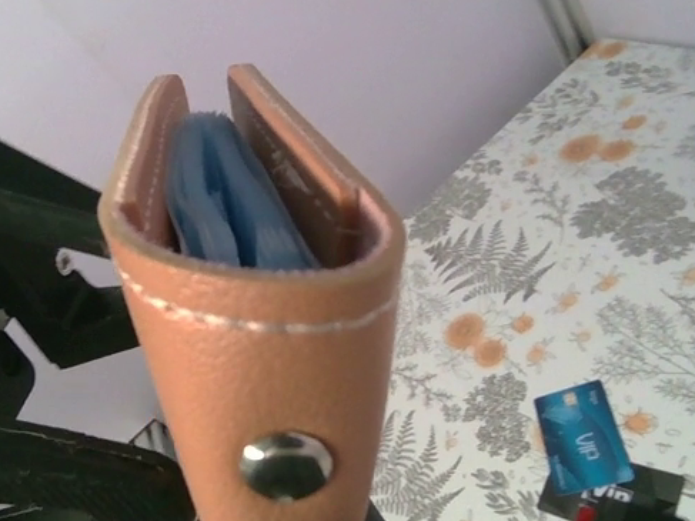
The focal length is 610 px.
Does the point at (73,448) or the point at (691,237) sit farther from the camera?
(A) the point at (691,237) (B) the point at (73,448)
A
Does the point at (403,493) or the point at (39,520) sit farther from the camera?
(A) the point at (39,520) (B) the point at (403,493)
B
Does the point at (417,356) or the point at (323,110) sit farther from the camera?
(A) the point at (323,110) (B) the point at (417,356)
A
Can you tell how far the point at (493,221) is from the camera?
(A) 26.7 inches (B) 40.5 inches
A
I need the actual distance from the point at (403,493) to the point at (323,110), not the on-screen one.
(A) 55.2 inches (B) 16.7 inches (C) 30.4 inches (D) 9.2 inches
B
